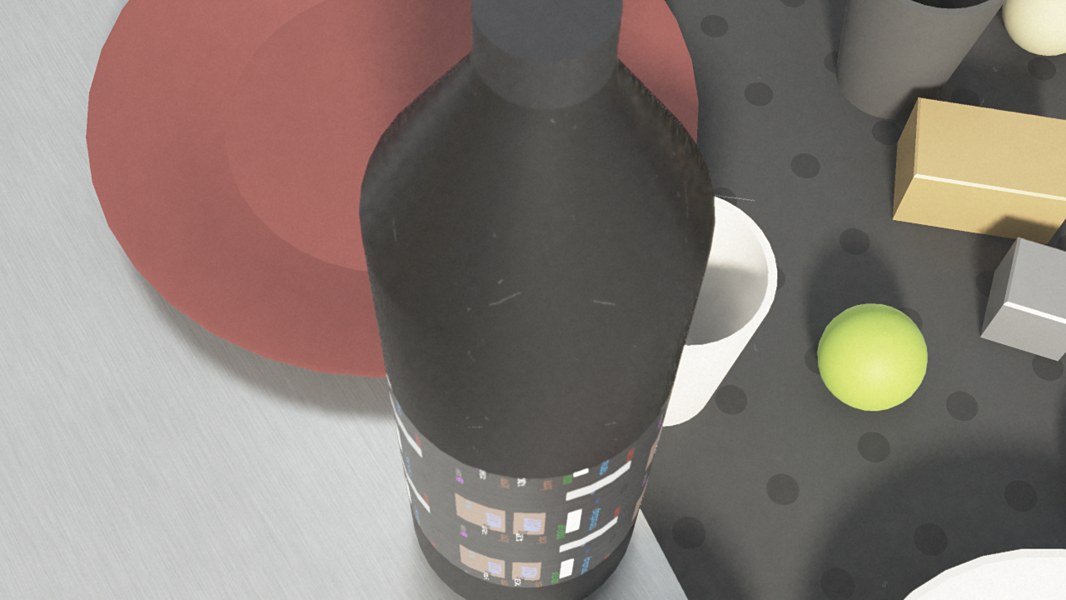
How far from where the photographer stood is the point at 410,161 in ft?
1.055

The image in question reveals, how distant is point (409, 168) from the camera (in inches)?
12.66

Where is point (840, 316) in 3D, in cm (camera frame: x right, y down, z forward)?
(12.2, 0.6, 56.0)

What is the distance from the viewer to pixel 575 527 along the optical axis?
446mm

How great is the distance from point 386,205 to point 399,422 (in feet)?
0.365

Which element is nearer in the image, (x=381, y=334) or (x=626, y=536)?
(x=381, y=334)

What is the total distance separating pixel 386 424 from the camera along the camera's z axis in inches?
22.41

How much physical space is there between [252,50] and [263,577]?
246mm

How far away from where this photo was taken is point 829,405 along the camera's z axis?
0.577 metres

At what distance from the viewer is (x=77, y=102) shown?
63.6cm

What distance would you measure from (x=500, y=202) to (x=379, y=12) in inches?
14.83

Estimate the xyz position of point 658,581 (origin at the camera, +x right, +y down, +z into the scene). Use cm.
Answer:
(4.8, 10.8, 54.3)

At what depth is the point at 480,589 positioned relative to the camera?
20.23 inches

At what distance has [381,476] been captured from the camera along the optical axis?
1.835 ft

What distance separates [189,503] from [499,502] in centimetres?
18.4

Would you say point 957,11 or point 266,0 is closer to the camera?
point 957,11

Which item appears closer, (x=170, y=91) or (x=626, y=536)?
(x=626, y=536)
